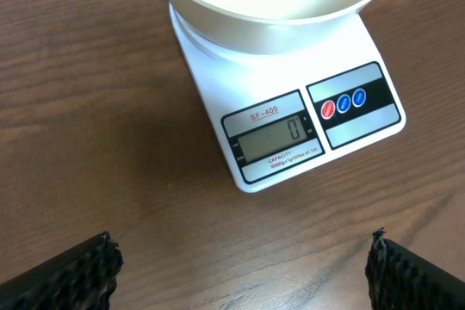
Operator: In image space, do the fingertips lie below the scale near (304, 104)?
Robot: Yes.
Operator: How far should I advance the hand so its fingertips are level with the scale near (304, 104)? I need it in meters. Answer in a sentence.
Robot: Looking down the gripper's axis, the fingertips are behind the scale near (304, 104) by 0.145 meters.
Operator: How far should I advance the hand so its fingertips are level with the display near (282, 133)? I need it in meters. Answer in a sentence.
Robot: Looking down the gripper's axis, the fingertips are behind the display near (282, 133) by 0.131 meters.
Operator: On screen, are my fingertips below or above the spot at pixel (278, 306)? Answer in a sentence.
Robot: The fingertips appear above the spot at pixel (278, 306) in the photo.
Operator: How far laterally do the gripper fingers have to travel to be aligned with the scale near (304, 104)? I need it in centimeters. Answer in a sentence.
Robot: I need to move sideways to line up with the scale near (304, 104), and the move is 4.6 centimeters to the right.
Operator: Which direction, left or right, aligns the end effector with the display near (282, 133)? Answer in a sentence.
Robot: To line up with the display near (282, 133), the gripper must shift right.
